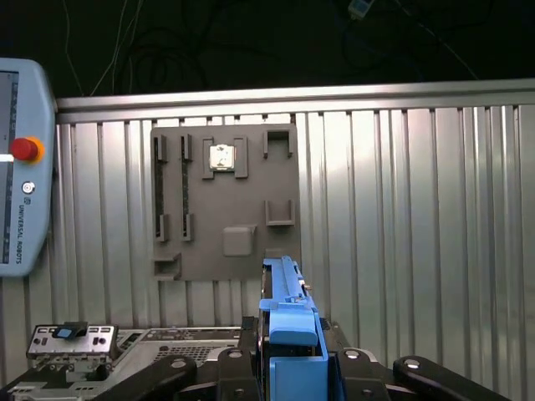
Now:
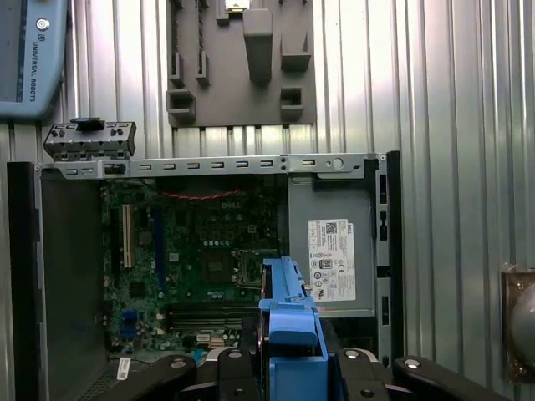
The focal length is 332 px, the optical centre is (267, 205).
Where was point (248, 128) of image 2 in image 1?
[233, 282]
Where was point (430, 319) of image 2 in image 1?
out of view
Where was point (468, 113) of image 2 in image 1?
[453, 264]
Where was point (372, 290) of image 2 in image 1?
out of view
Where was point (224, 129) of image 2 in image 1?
[210, 283]
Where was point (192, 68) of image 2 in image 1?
[177, 224]
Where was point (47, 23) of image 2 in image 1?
[32, 187]
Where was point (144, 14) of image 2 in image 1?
[129, 165]
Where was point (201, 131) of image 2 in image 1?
[187, 284]
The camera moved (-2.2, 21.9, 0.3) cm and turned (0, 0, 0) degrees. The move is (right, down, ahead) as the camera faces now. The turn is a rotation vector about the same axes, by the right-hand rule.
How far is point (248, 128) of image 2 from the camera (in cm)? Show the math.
In image 1: (233, 282)
Lens distortion: small
Without the rotation = (233, 282) rotated by (0, 0, 0) degrees = (233, 282)
Parallax in y = 282 − 128 = 154 px
Pixels from centre = 282 − 205 = 77 px
Depth = (focal length × move down − pixels from centre × move ahead) / parallax = (332 × 21.9 − 77 × 0.3) / 154 = (7270.8 − 23.1) / 154 = 7247.7 / 154 = 47.1 cm
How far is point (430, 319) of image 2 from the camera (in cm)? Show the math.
In image 1: out of view, so can't triangulate
Estimated depth ≈ 47.3 cm
